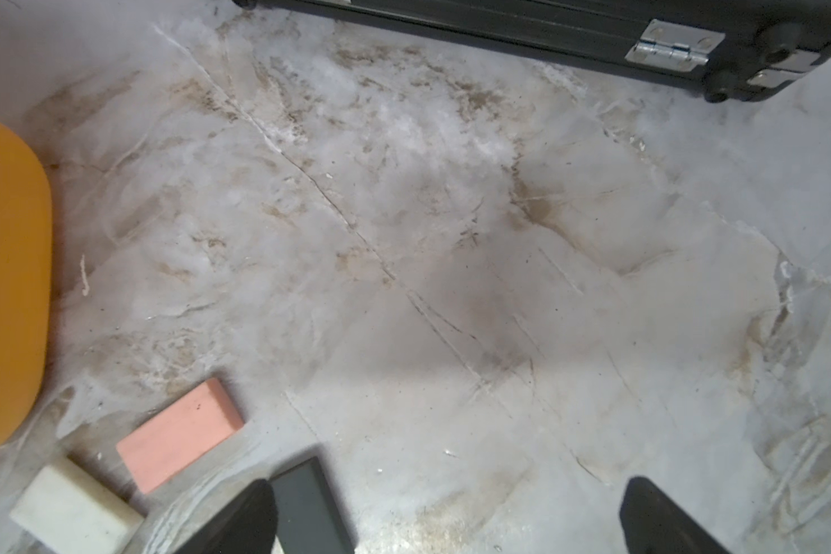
Sharing only one half of the picture, left or right, which half would mostly leave out the black latched case located at (x=723, y=22)?

left

If a plate must go to the right of both the white eraser located at (x=68, y=511) and the pink eraser located at (x=195, y=424) in the image, which one must it go beside, the pink eraser located at (x=195, y=424) or the white eraser located at (x=68, y=511)?

the pink eraser

Would a person facing the camera see the white eraser located at (x=68, y=511) to the right of the pink eraser located at (x=195, y=424)?

yes

Would pulling the black latched case located at (x=723, y=22) to the right bring it closer to the centre of the photo?

no

